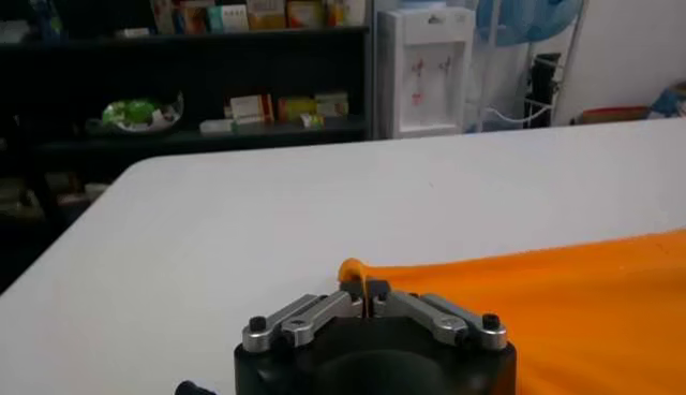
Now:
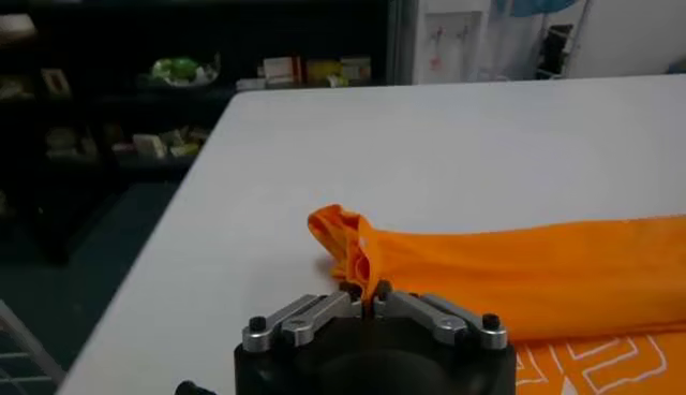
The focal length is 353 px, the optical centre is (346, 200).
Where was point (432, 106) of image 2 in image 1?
[411, 175]
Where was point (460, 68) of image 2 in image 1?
[444, 101]
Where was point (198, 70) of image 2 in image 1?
[155, 113]
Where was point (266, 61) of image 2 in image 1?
[233, 101]
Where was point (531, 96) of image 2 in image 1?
[549, 152]
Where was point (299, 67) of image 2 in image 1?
[270, 105]
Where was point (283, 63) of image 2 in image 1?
[252, 102]
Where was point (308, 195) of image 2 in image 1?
out of view
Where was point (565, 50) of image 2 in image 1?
[554, 79]
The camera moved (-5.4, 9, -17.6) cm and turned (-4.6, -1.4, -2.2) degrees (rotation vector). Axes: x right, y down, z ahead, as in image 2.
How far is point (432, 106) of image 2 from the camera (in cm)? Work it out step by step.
Same point in image 1: (411, 175)
Lens distortion: small
Without the rotation = (411, 175) rotated by (4.6, 1.4, 2.2) degrees = (422, 149)
Parallax in y = 149 - 106 = 43 px
Pixels from centre = 149 - 200 = -51 px
Depth = (focal length * move down - pixels from centre * move ahead) / parallax = (353 * 9 - (-51) * (-17.6)) / 43 = (3177 - 897.6) / 43 = 2279.4 / 43 = 53.0 cm
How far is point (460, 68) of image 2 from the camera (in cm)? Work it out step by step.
Same point in image 1: (444, 101)
Lens distortion: small
Without the rotation = (444, 101) rotated by (4.6, 1.4, 2.2) degrees = (460, 73)
Parallax in y = 73 - 68 = 5 px, too small to triangulate
Depth by eye ~ 154.1 cm
